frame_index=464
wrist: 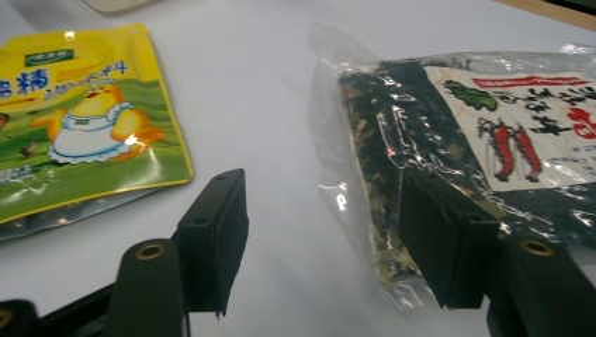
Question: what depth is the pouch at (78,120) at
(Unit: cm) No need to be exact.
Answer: roughly 18 centimeters

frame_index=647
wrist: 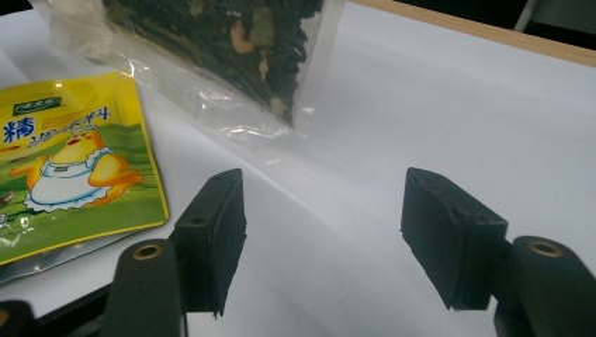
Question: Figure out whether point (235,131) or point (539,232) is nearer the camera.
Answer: point (539,232)

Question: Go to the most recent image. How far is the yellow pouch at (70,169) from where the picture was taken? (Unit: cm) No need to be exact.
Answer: roughly 19 centimeters

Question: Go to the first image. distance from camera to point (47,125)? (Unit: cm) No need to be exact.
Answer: roughly 18 centimeters

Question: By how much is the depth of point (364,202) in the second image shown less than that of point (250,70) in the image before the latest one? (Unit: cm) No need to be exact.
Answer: 6 centimeters

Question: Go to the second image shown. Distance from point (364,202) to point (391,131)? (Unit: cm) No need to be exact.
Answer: roughly 7 centimeters

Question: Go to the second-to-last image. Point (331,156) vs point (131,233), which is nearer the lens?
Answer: point (131,233)

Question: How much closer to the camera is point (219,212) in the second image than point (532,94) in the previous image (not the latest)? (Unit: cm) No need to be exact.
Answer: 12 centimeters

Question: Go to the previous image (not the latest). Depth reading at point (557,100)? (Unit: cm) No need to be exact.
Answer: roughly 19 centimeters

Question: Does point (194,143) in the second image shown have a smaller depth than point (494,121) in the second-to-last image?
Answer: no

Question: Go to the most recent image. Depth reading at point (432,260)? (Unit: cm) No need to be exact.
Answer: roughly 8 centimeters

